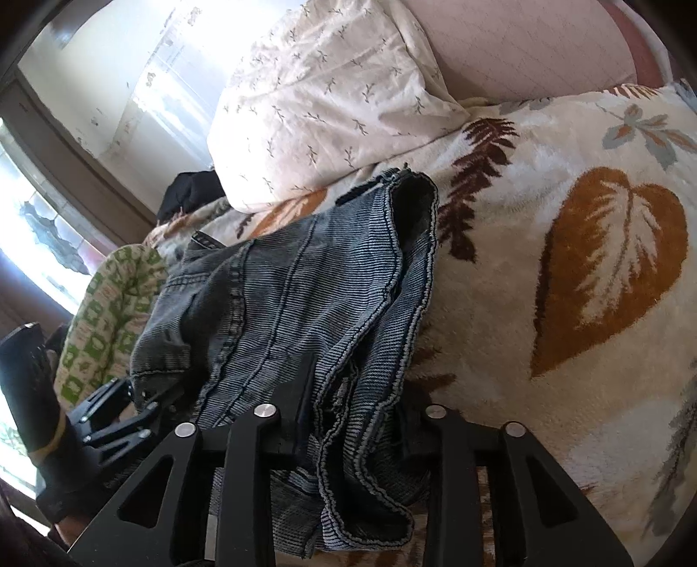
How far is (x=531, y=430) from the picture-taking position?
0.283 feet

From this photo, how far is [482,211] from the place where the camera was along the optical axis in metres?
0.163

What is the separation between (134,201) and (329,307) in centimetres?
125.9

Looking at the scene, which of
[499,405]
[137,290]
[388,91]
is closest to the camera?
[499,405]

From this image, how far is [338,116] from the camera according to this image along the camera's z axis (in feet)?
0.824

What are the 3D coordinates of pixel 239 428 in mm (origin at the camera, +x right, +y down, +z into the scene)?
(-32, 41, 68)

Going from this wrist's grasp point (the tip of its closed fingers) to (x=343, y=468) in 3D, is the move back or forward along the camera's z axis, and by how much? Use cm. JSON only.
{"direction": "back", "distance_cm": 4.8}

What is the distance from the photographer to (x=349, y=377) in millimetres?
107

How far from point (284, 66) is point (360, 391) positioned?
390 millimetres

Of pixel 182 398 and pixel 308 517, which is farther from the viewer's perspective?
pixel 182 398

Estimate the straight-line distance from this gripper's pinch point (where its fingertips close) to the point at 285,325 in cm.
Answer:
3.9

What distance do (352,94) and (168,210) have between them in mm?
616

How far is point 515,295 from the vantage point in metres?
0.125

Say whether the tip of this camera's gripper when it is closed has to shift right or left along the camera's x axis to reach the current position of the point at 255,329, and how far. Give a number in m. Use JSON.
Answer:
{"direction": "left", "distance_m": 0.053}

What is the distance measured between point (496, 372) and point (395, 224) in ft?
0.285

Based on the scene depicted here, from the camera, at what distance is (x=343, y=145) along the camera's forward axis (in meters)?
0.279

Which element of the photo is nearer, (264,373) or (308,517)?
(308,517)

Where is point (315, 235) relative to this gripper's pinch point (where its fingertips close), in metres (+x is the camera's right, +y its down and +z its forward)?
(-0.019, -0.069, 0.026)

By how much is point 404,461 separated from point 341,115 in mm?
305

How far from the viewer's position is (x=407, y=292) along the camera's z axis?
0.110 m

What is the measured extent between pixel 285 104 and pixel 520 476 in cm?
36.1

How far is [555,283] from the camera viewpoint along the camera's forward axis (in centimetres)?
11.3

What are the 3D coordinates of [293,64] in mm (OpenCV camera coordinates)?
(-70, -296, 253)

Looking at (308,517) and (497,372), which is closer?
(308,517)

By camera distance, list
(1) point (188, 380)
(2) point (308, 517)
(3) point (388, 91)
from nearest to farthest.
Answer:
(2) point (308, 517) < (1) point (188, 380) < (3) point (388, 91)

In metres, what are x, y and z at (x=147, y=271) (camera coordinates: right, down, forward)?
(-0.398, -0.039, 0.427)

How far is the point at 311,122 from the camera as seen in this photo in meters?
0.265
